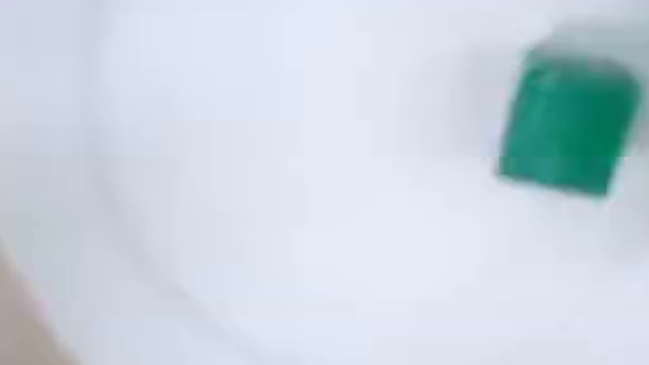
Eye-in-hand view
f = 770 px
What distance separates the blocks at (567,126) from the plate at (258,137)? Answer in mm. 65 mm.
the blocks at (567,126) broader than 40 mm No.
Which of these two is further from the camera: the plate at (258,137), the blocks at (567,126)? The plate.
